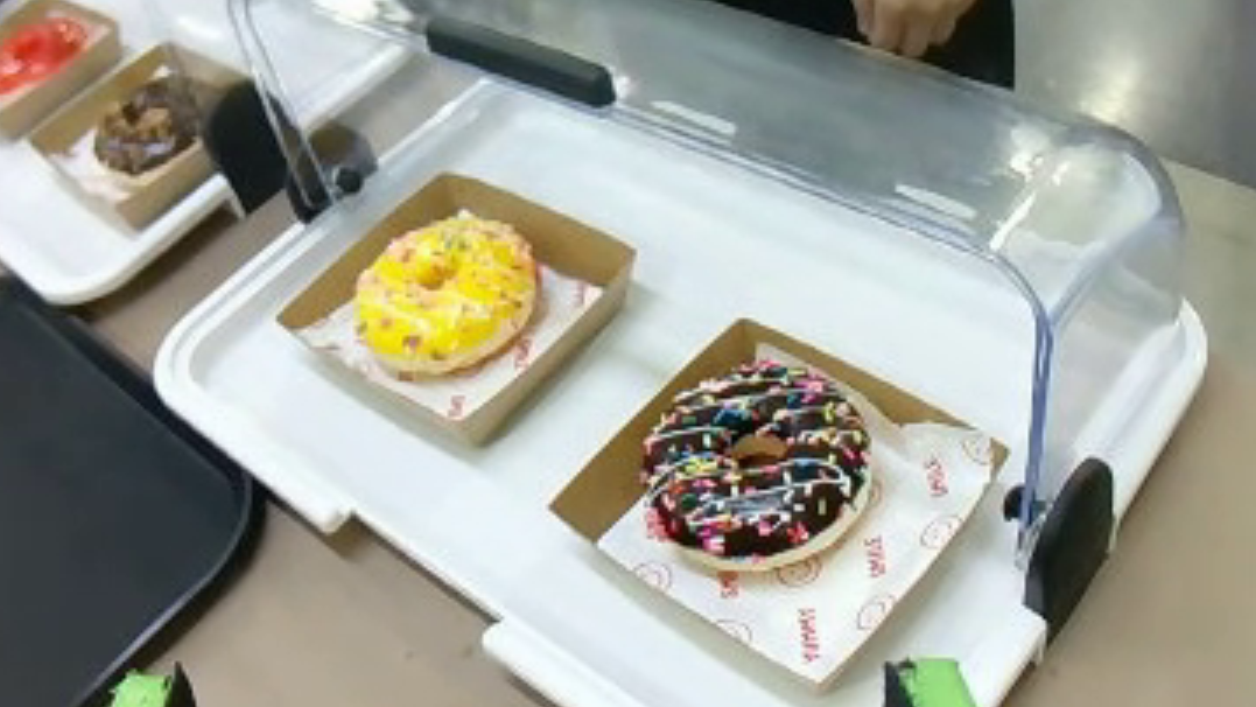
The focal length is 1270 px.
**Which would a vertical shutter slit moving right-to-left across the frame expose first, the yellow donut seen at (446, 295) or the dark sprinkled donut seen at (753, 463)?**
the dark sprinkled donut

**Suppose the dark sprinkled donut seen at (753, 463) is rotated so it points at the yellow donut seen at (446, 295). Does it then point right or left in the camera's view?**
left

